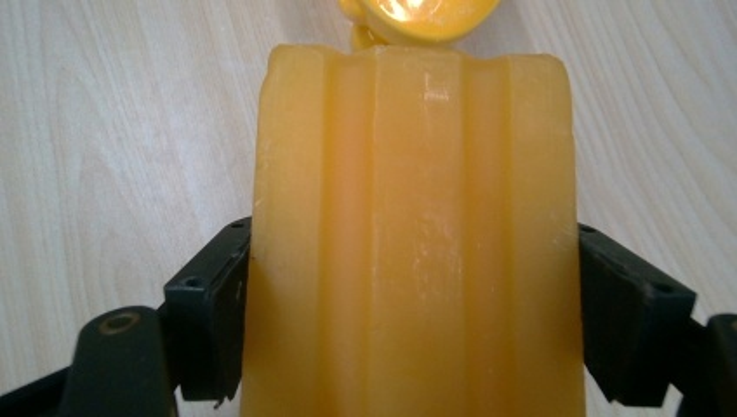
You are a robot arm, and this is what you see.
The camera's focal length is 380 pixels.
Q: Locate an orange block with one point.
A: [409, 235]
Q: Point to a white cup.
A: This photo doesn't show any white cup.
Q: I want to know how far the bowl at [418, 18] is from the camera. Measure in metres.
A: 0.130 meters
